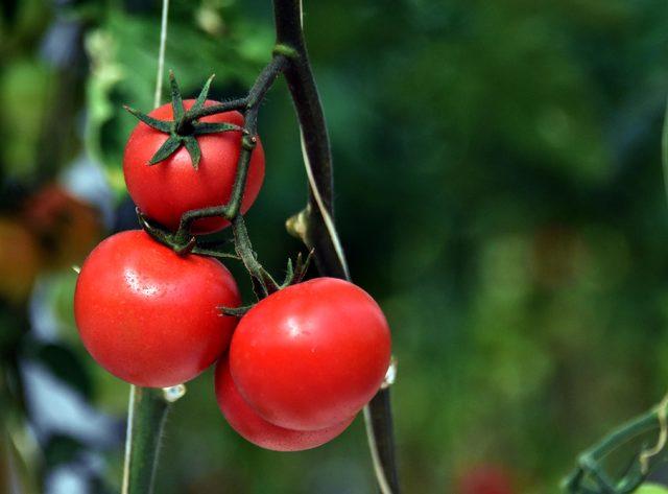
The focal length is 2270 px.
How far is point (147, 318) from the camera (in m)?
0.92
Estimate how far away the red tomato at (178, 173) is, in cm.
91.7
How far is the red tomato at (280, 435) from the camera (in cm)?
94.0
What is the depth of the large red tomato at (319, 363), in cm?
89.6
